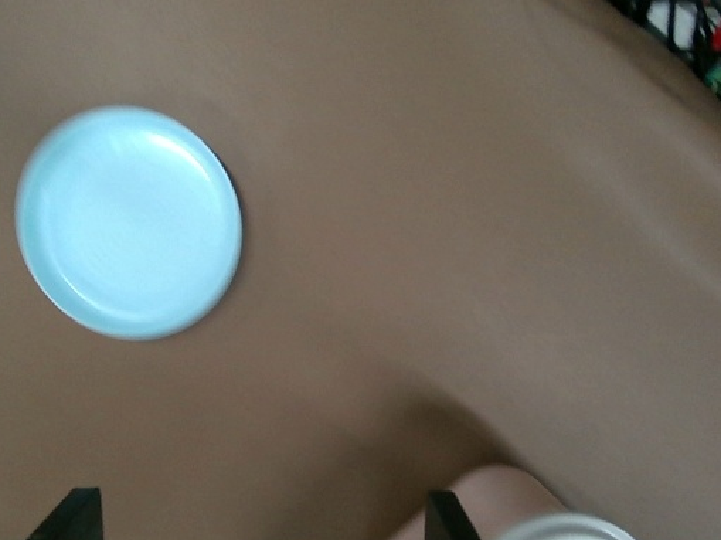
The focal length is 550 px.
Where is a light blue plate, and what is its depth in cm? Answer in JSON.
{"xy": [131, 224], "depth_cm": 46.4}
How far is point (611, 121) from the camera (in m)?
0.447
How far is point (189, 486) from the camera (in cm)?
50.8
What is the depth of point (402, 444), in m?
0.497
